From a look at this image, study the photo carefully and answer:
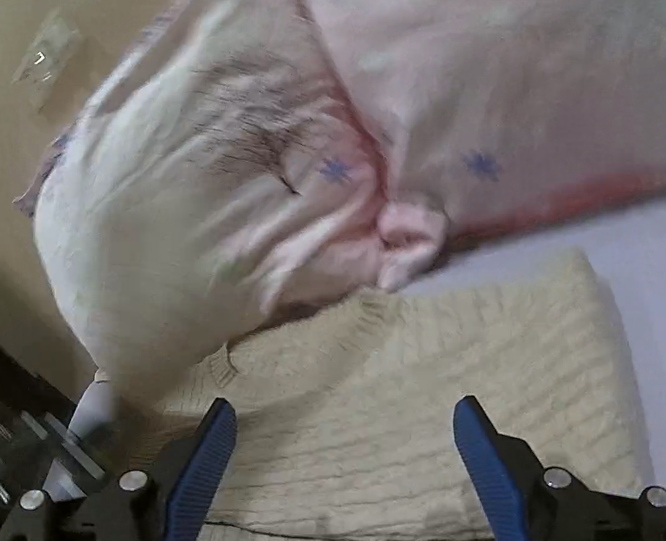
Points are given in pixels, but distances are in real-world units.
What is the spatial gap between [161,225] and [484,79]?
0.942 ft

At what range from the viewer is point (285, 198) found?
0.311 meters

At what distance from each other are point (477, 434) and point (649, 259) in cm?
19.8

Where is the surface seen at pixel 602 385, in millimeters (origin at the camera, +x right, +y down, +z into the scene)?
(117, 47, 128)

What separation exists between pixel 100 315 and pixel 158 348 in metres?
0.091

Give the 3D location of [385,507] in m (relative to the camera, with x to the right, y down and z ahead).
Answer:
(0.025, 0.114, 0.156)

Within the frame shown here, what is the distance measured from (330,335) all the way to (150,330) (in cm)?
21.8

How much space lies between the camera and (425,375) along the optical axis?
21.3cm

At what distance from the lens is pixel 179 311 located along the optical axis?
358 millimetres

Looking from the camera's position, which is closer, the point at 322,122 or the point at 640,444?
the point at 640,444

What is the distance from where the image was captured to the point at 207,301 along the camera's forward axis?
34.7cm

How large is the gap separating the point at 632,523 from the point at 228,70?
13.99 inches

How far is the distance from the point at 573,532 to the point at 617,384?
10.8 centimetres

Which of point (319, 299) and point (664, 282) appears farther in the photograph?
point (319, 299)

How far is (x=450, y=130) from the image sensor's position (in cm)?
23.6

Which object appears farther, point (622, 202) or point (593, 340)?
point (622, 202)

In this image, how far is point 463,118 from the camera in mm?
226

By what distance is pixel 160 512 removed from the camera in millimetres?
63

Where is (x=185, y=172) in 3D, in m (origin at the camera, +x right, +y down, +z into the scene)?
(-0.127, -0.086, 0.303)

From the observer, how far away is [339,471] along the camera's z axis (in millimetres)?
190

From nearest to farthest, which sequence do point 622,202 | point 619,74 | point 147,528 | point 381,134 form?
point 147,528
point 619,74
point 622,202
point 381,134

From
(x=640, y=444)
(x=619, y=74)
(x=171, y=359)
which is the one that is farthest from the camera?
(x=171, y=359)

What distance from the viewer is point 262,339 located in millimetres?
355
